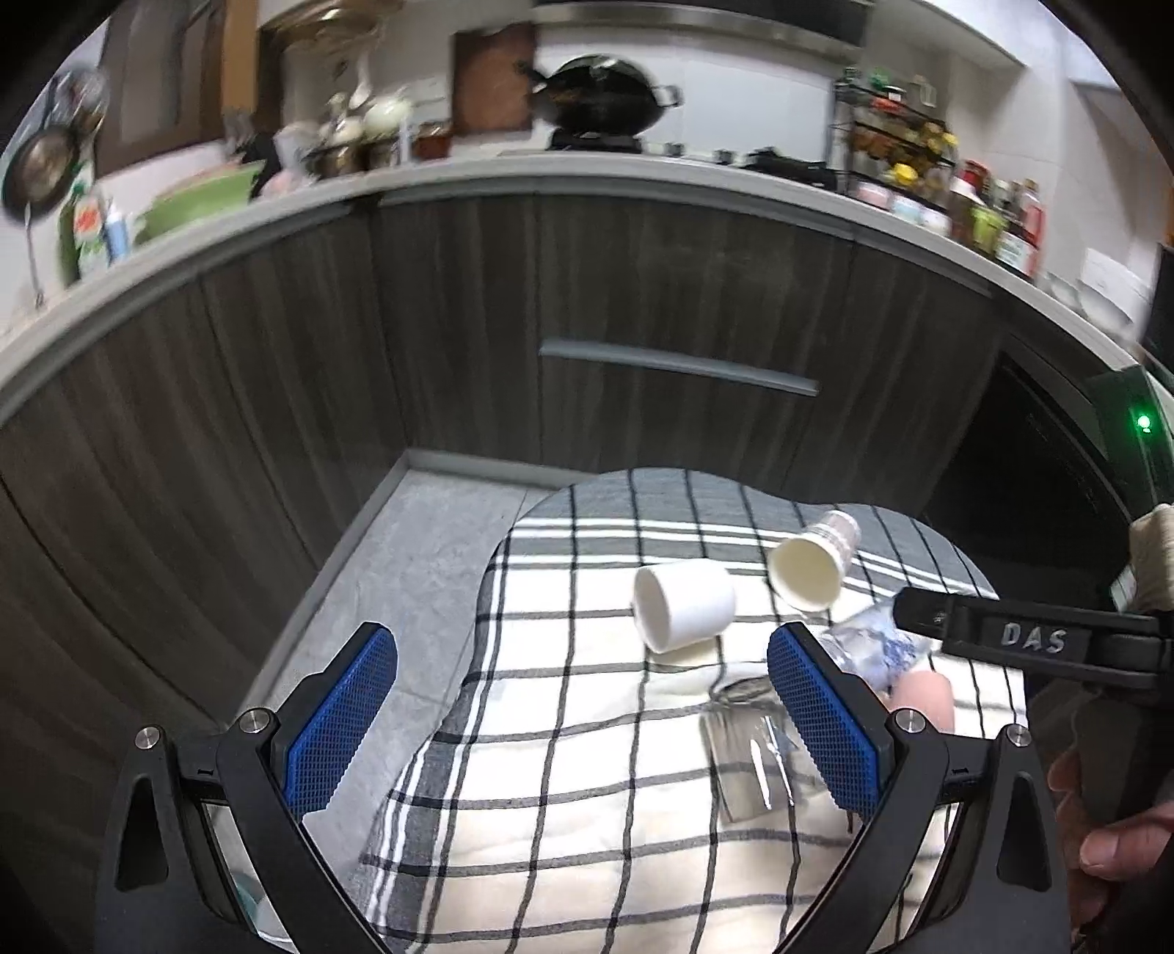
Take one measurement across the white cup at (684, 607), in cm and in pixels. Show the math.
Physical size ≈ 6.2 cm
Opposite edges: (677, 562), (690, 643)
Size in the image = √((690 - 677)² + (643 - 562)²) = 82 px
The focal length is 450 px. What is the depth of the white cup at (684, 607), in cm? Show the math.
Depth = focal length · physical size / size in the image = 450 · 6.2 / 82 = 34.0 cm
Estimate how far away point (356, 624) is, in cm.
88.3
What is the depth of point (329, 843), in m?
0.53
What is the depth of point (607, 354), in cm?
90.1
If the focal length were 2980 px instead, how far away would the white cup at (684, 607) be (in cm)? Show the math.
Depth = focal length · physical size / size in the image = 2980 · 6.2 / 82 = 225.3 cm
